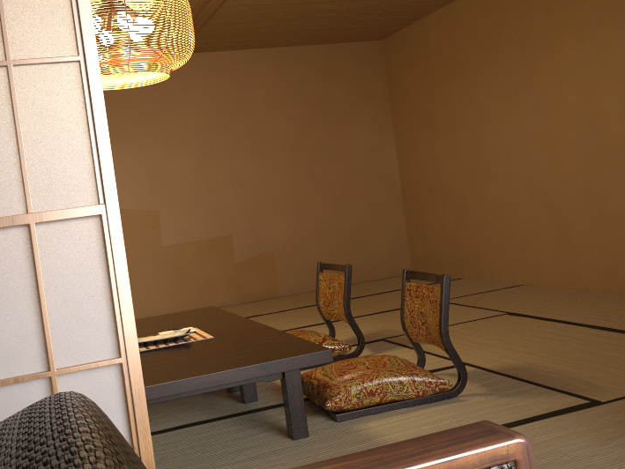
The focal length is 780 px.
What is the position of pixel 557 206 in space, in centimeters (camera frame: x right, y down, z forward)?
(186, -21, 604)

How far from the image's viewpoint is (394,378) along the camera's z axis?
3.42 m

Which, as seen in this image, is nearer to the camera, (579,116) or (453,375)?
(453,375)

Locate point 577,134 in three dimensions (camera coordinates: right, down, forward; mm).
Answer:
(1912, -723, 5711)

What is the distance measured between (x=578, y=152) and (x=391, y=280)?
2753 mm

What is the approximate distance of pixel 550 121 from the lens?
235 inches

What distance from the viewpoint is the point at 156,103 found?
24.4 ft

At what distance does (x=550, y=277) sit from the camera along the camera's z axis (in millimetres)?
6244

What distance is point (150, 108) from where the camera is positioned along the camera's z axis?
291 inches

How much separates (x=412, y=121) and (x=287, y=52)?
4.72ft

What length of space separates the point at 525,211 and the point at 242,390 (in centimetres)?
344

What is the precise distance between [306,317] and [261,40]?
280 centimetres

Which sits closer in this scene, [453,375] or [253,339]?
[253,339]

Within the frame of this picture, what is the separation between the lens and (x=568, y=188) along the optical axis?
19.3ft

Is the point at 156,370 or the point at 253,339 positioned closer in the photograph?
the point at 156,370

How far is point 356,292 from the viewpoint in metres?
7.48

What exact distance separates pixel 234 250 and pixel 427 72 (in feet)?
8.34

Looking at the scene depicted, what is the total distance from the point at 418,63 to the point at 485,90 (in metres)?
1.14

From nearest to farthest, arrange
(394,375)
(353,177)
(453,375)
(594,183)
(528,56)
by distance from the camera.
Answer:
(394,375) → (453,375) → (594,183) → (528,56) → (353,177)

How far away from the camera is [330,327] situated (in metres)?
4.98

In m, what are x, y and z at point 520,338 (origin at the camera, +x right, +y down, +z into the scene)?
(1.19, 0.60, 4.53)

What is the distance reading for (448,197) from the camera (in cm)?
749

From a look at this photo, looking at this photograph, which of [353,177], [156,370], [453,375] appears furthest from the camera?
[353,177]
